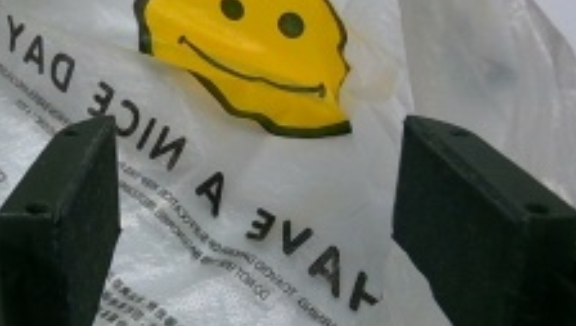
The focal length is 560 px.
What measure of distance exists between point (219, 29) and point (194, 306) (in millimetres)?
111

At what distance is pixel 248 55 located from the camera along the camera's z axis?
22.9 centimetres

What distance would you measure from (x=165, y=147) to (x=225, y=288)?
0.210 ft

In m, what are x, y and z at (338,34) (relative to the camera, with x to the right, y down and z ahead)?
(0.019, -0.050, 0.219)

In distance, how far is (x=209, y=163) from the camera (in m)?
0.217

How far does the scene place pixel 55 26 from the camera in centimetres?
22.9

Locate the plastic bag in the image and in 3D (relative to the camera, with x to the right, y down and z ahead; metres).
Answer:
(91,70), at (-0.083, -0.039, 0.226)

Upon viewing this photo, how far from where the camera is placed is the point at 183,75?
0.782ft

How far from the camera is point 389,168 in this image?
21.9cm

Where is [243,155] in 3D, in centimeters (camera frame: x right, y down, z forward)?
(-1.8, -0.3, 22.1)

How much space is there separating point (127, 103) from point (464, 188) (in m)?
0.171

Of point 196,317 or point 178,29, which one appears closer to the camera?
point 196,317

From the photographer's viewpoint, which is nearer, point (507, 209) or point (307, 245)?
point (507, 209)

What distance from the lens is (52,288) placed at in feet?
0.228

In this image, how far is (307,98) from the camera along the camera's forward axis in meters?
0.233

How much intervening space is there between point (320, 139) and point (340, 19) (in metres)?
0.049

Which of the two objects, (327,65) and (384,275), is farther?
(327,65)

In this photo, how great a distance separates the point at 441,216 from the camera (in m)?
0.093
